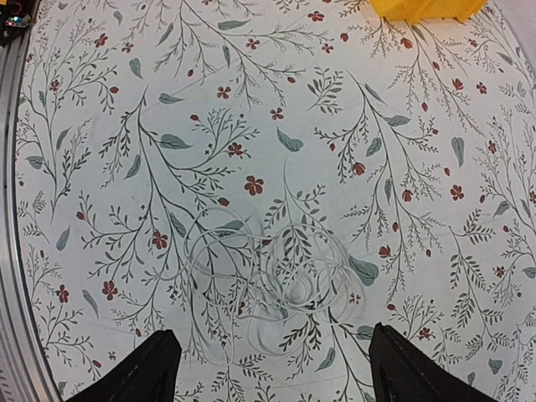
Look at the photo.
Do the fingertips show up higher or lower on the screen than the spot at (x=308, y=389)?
higher
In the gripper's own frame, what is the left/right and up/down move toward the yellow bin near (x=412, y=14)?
159 millimeters right, 169 millimeters up
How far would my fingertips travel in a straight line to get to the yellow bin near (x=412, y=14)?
about 338 millimeters
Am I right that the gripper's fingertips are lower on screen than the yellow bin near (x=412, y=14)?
yes
